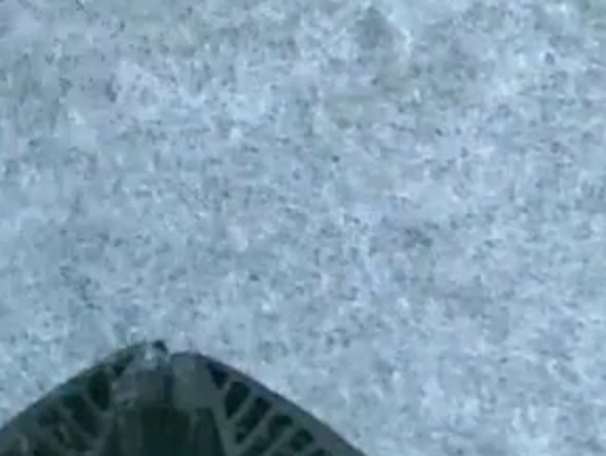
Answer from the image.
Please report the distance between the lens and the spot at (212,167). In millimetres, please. 143 mm.
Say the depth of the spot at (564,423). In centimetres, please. 13.4 cm.
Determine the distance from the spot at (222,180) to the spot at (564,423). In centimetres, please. 6.0 cm.
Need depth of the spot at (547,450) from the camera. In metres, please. 0.134 m.
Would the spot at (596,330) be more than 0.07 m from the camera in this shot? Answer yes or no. Yes.
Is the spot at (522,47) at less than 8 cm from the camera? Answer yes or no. No.
